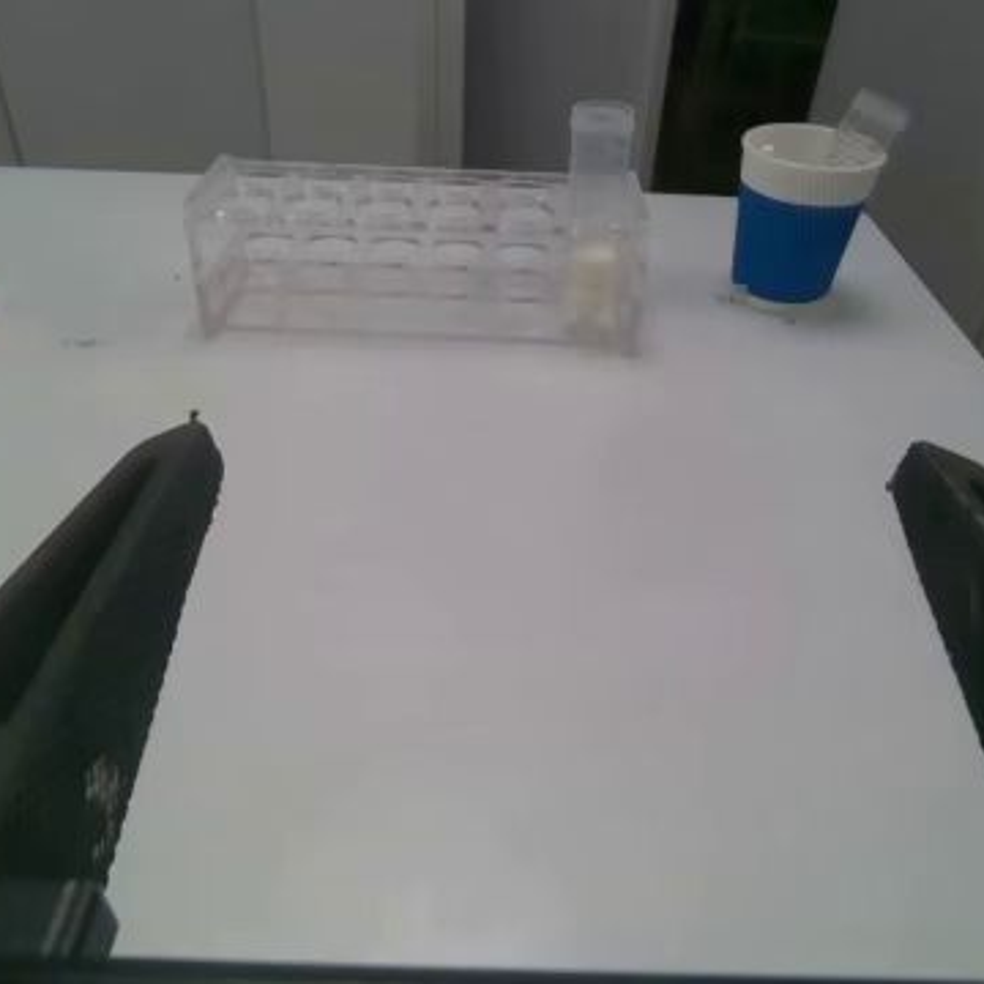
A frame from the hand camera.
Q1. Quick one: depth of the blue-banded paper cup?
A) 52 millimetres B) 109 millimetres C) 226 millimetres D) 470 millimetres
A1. D

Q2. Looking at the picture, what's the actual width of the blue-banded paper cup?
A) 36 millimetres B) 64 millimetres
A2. B

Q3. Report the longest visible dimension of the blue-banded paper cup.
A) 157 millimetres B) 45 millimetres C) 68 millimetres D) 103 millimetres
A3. D

